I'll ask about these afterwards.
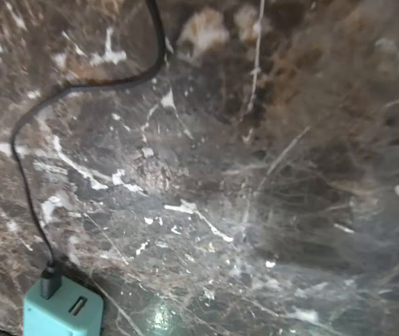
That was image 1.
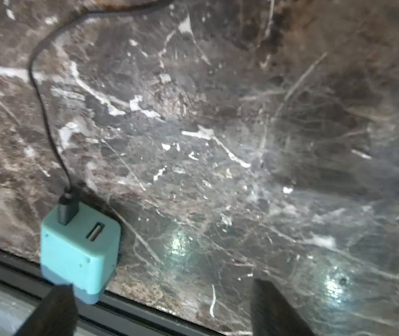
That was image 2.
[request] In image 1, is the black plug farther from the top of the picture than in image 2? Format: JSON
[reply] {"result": "yes"}
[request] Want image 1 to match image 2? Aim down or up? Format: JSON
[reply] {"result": "down"}
